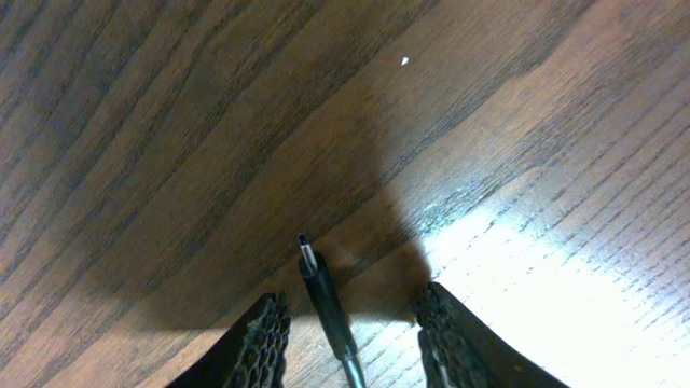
The estimated distance from the charger @ 318,285 to the spot at pixel 651,23 is 0.101 meters.
The distance from the camera to the spot at pixel 325,135 is 0.085 meters.
The charger @ 318,285 has a depth from the camera of 0.092 meters.
The spot at pixel 348,286 lies at a distance from the spot at pixel 325,135 of about 0.041 meters.
A straight line from the spot at pixel 191,37 to the spot at pixel 645,78 would be 0.107 meters long.
